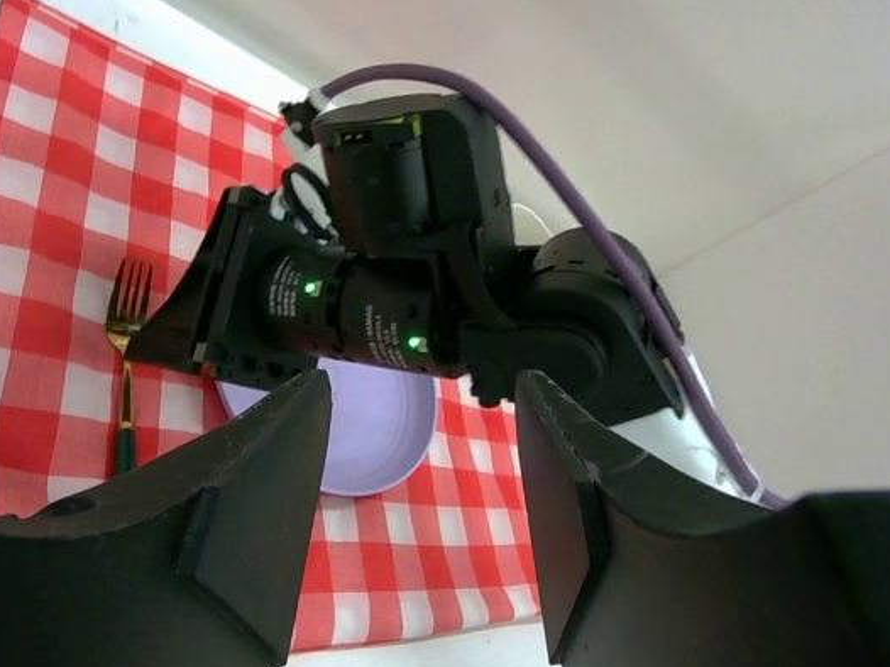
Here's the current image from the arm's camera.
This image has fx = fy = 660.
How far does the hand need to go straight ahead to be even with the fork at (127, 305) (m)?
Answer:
0.180 m
